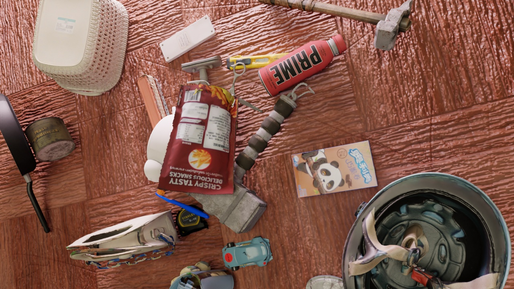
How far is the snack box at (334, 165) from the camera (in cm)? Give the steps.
Edge pixels: (294, 177), (373, 162)
True span parallel to the image plane ≈ 15.5 cm
Span in pixels = √((373 − 294)² + (177 − 162)²) = 80 px
Focal length ≈ 370 px
Depth = focal length × true span ÷ span in pixels = 370 × 15.5 ÷ 80 = 71.7 cm
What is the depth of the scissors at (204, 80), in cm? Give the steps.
Edge pixels: (187, 81), (262, 111)
True span parallel to the image plane ≈ 17.2 cm
Span in pixels = √((262 − 187)² + (111 − 81)²) = 81 px
Depth = focal length × true span ÷ span in pixels = 370 × 17.2 ÷ 81 = 78.6 cm
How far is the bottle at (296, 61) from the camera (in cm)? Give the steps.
Edge pixels: (262, 84), (343, 40)
True span parallel to the image plane ≈ 18.5 cm
Span in pixels = √((343 − 262)² + (84 − 40)²) = 92 px
Depth = focal length × true span ÷ span in pixels = 370 × 18.5 ÷ 92 = 74.4 cm
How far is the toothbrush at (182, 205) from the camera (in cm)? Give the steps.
Edge pixels: (156, 191), (208, 218)
True span parallel to the image plane ≈ 12.3 cm
Span in pixels = √((208 − 156)² + (218 − 191)²) = 59 px
Depth = focal length × true span ÷ span in pixels = 370 × 12.3 ÷ 59 = 77.1 cm
